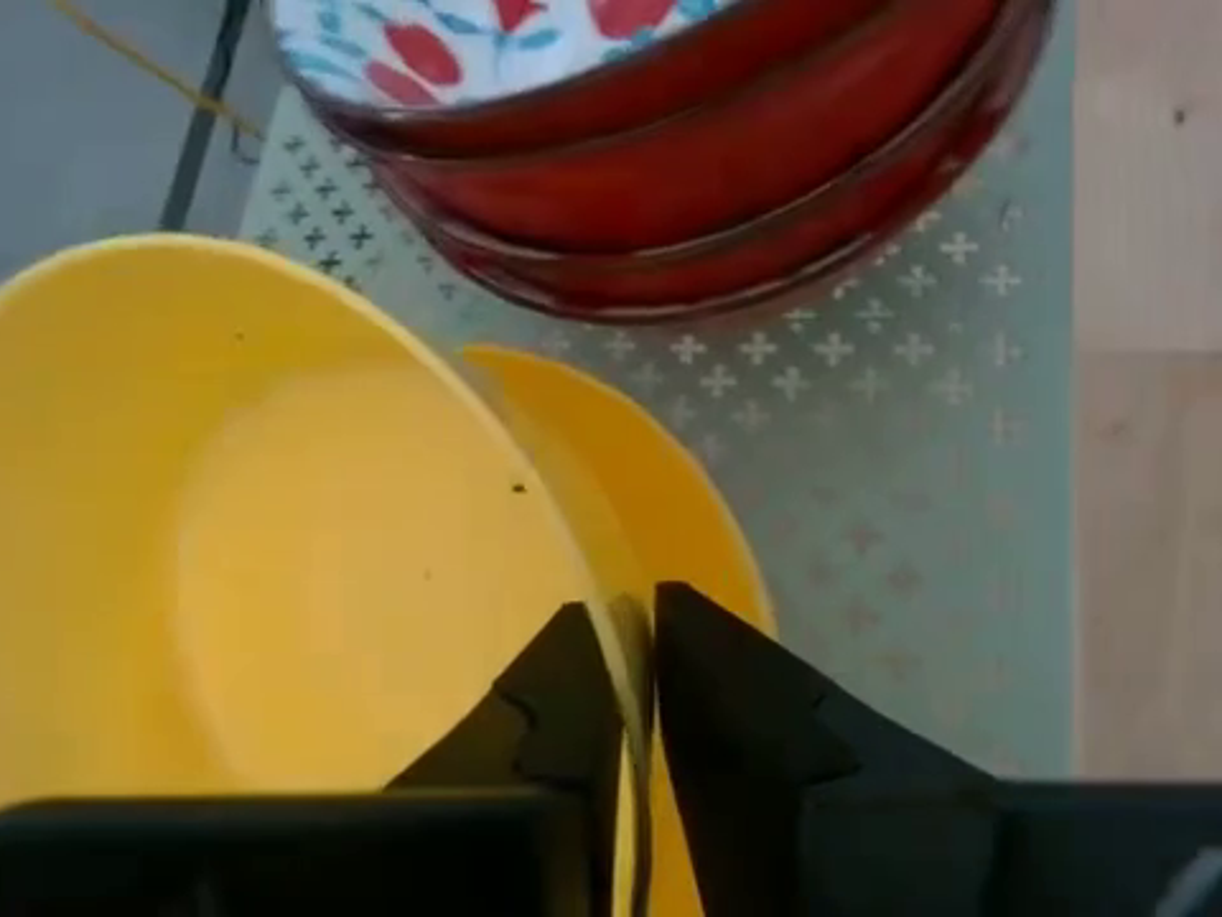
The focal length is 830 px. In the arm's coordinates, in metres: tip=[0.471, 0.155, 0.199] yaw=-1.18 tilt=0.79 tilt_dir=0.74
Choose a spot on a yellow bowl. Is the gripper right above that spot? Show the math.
Yellow bowl: pixel (230, 536)
Going straight down, the gripper lands at: (706, 671)
Gap right in the picture ≈ -0.084 m
Gap up in the picture ≈ 0.025 m
Picture right, in the arm's axes = (cos(yaw), sin(yaw)) = (cos(-1.18), sin(-1.18)) = (0.381, -0.925)
Picture up, in the arm's axes = (-sin(yaw), cos(yaw)) = (0.925, 0.381)
Move = gap right × picture right + gap up × picture up = -0.084 × (0.381, -0.925) + 0.025 × (0.925, 0.381) = (-0.009, 0.087) m
Target = tip + move = (0.471, 0.155) + (-0.009, 0.087) = (0.462, 0.242) m
Length of the move = √((-0.009)² + 0.087²) = 0.087 m
Lined up (within 0.02 m)? 0.087 ≥ 0.02, so no
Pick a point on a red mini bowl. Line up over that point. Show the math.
Red mini bowl: pixel (642, 87)
Going straight down, the gripper lands at: (706, 671)
Gap right in the picture ≈ 0.013 m (measured parallel to the ground, though from here the point appears left of the landing spot)
Gap up in the picture ≈ 0.052 m
Picture right, in the arm's axes = (cos(yaw), sin(yaw)) = (cos(-1.18), sin(-1.18)) = (0.381, -0.925)
Picture up, in the arm's axes = (-sin(yaw), cos(yaw)) = (0.925, 0.381)
Move = gap right × picture right + gap up × picture up = 0.013 × (0.381, -0.925) + 0.052 × (0.925, 0.381) = (0.053, 0.008) m
Target = tip + move = (0.471, 0.155) + (0.053, 0.008) = (0.524, 0.163) m
Length of the move = √(0.053² + 0.008²) = 0.054 m
Lined up to begin with (within 0.02 m)? 0.054 ≥ 0.02, so no
